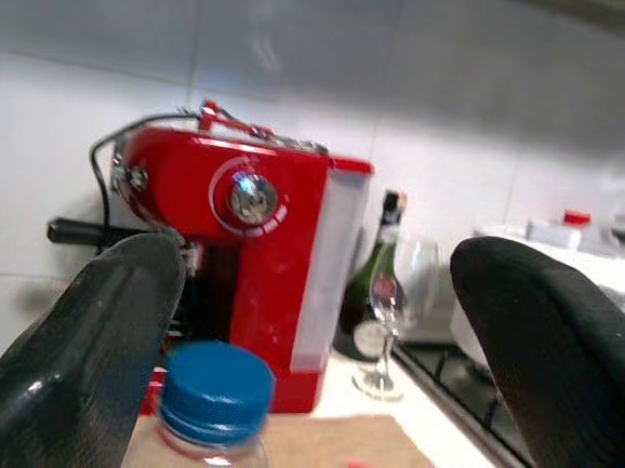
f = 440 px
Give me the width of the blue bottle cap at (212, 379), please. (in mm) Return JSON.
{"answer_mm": 29}
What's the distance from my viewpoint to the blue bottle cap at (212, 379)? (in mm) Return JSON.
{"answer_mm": 120}
